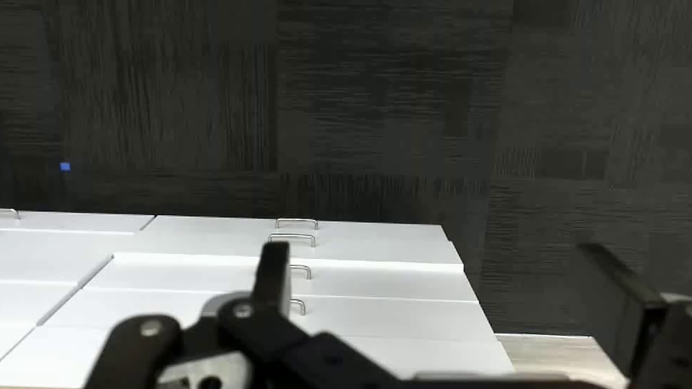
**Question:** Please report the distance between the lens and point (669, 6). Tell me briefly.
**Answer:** About 1.48 m from the camera.

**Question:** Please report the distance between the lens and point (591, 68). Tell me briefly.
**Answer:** About 1.52 m from the camera.

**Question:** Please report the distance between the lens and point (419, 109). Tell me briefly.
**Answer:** About 1.55 m from the camera.

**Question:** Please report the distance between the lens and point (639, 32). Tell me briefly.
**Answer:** About 1.50 m from the camera.

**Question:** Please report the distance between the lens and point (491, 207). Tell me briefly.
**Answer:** About 1.64 m from the camera.

